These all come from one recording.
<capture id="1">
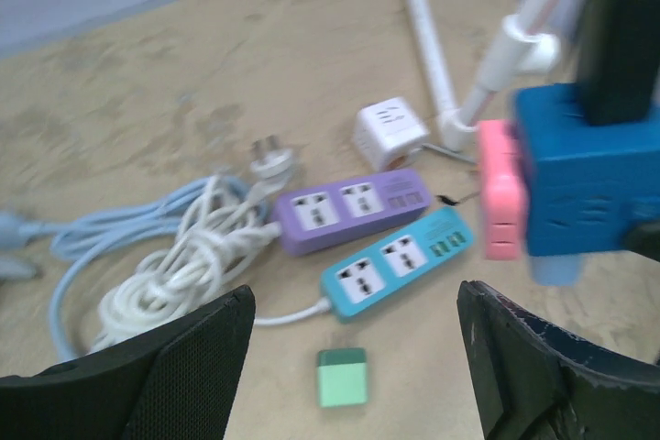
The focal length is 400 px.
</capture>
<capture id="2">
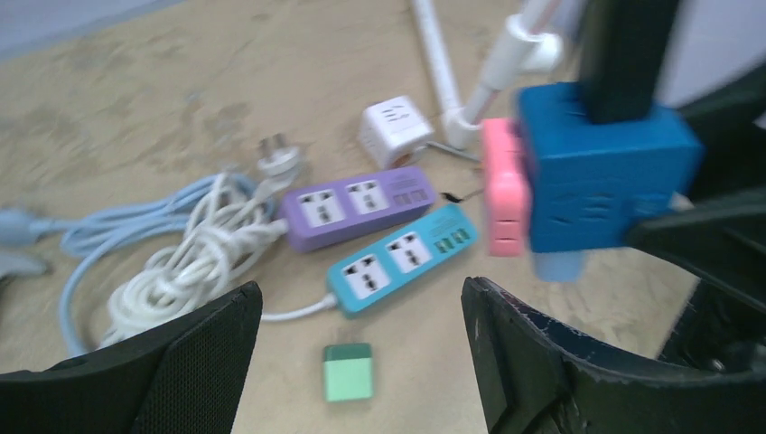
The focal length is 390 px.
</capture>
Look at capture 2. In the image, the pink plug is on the right.
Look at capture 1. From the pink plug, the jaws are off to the left as seen in the photo.
